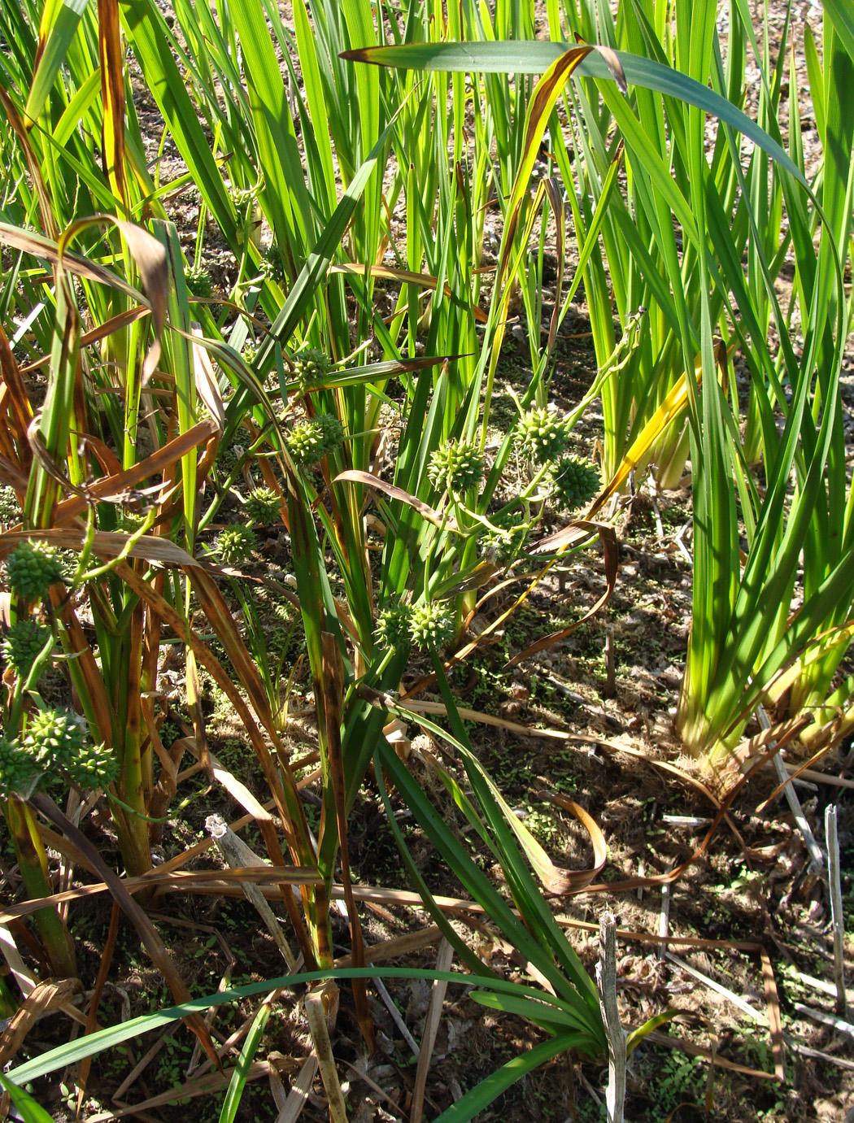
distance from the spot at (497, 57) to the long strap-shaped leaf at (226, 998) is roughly 36.9 cm
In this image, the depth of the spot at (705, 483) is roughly 64.4 cm.
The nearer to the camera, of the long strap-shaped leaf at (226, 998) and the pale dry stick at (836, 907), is the long strap-shaped leaf.
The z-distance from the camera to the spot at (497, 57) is 46.8 cm.
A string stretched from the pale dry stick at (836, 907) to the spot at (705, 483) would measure 21.4 cm.
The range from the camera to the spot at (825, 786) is 75.8 cm.
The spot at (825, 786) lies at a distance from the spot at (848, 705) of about 5.7 cm.
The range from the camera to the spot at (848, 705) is 72.9 cm.
